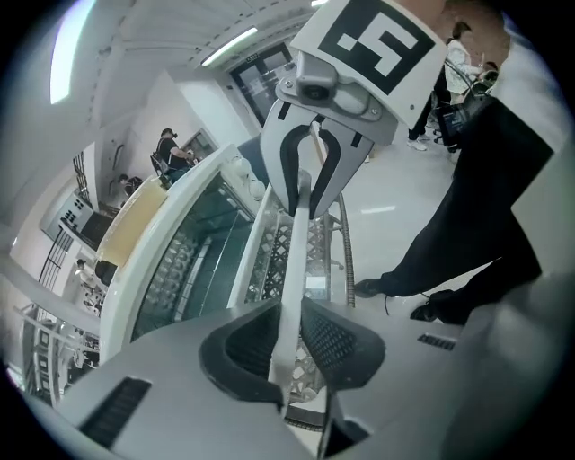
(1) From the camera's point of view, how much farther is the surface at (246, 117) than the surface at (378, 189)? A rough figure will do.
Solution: About 7 feet.
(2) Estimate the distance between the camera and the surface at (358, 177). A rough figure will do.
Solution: About 5 feet.
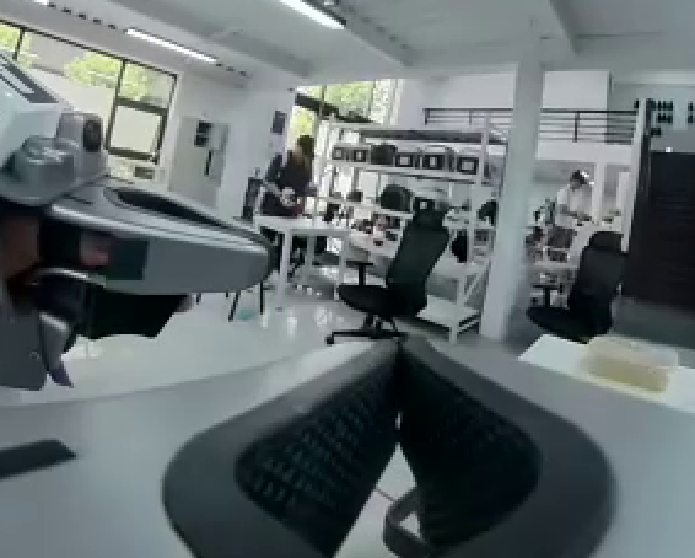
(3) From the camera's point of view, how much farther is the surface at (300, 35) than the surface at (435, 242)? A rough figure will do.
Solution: About 3 feet.
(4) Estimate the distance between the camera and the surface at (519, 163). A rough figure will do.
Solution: About 10 feet.
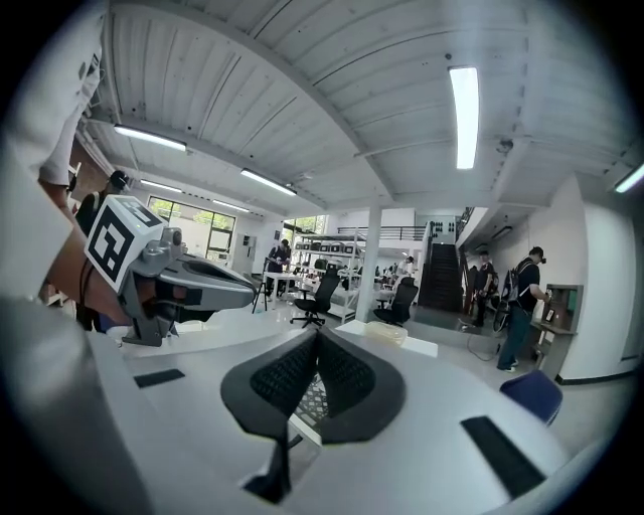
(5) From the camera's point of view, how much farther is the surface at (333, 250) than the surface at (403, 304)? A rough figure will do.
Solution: About 3 feet.
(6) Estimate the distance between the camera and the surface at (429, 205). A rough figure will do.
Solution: About 9 feet.
